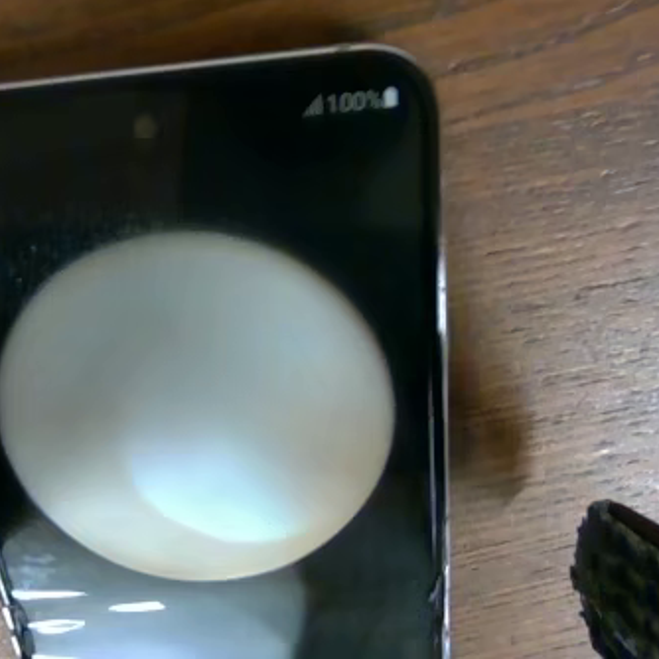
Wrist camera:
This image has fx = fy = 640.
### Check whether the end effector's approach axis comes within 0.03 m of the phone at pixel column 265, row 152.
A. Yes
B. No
B

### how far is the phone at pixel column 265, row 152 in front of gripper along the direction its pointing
0.9 cm

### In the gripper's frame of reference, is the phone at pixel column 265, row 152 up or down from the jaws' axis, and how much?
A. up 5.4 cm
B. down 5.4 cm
A

